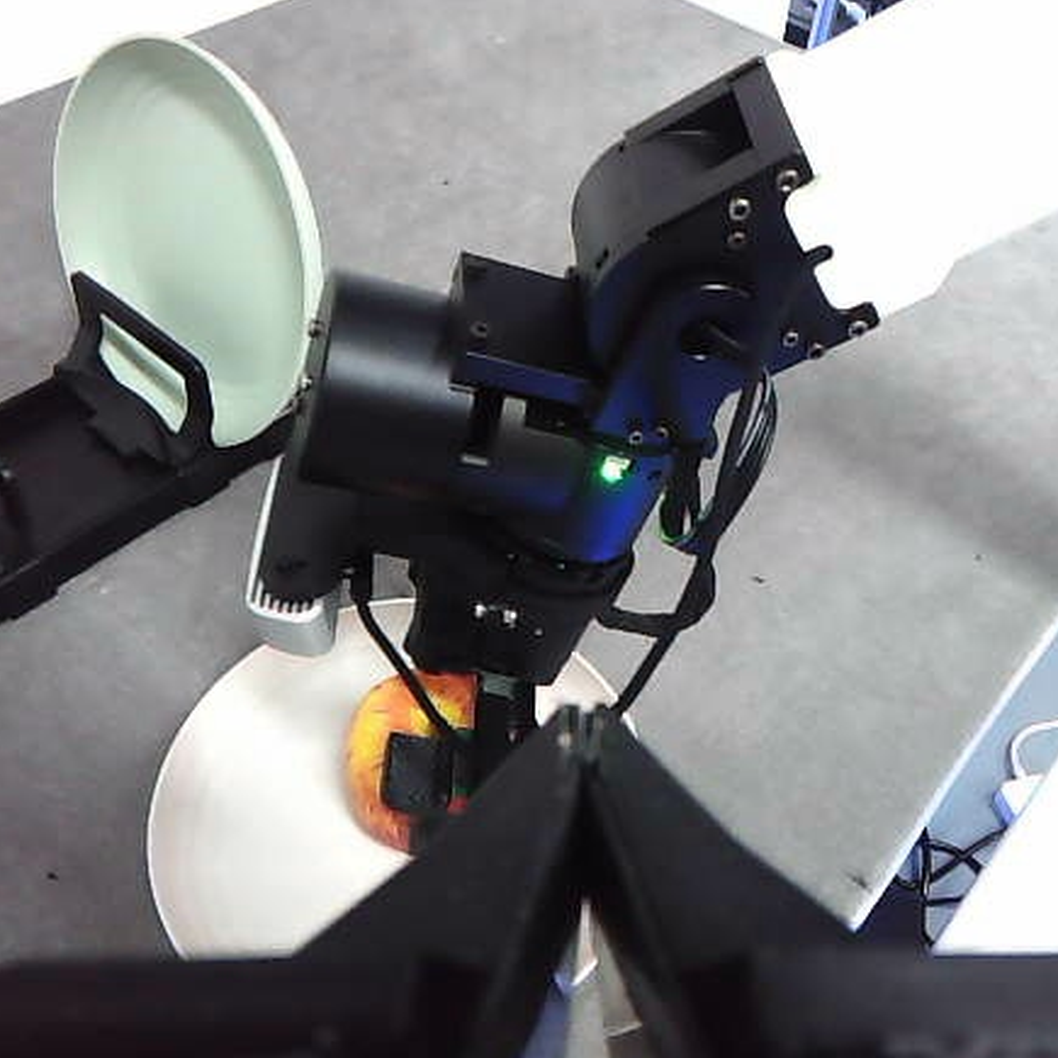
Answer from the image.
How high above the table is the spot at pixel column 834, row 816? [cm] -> around 0.0 cm
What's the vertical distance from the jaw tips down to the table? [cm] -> around 32.9 cm
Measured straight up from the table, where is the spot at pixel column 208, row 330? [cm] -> around 5.6 cm
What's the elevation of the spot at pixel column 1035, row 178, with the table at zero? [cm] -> around 30.7 cm
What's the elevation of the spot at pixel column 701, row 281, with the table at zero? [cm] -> around 28.3 cm
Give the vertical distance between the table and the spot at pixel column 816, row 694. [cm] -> around 0.0 cm
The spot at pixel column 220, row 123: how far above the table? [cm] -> around 15.4 cm
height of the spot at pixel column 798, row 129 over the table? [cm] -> around 31.4 cm
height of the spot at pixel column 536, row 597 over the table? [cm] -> around 16.0 cm
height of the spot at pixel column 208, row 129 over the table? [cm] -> around 14.7 cm
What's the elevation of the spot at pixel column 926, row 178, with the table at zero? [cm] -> around 30.4 cm
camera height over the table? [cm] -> around 44.7 cm
